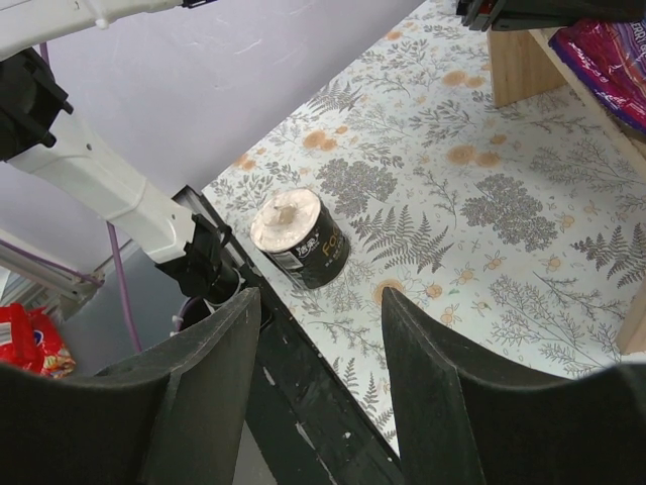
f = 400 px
Input: After a 50 centimeters push forward along its pointing axis, is the end effector still shy of the black-wrapped roll?
A: No B: Yes
Output: A
Input: do i go right to grab the black-wrapped roll?
A: No B: Yes
Output: A
